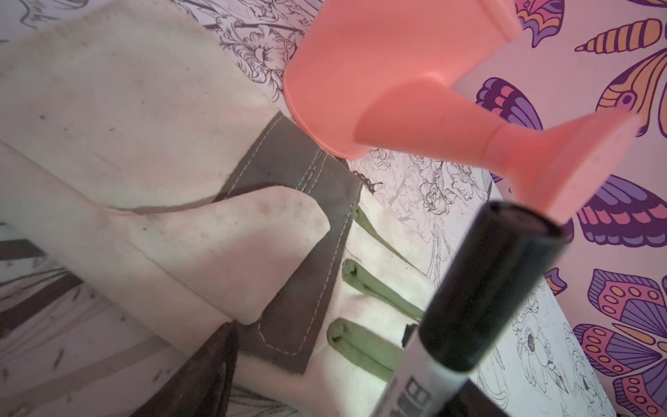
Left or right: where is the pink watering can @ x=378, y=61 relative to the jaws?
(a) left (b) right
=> (b) right
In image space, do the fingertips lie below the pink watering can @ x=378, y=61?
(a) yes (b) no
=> (a) yes
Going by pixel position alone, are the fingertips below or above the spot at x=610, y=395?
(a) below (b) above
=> (b) above
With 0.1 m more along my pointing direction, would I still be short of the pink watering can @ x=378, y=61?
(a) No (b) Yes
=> (a) No
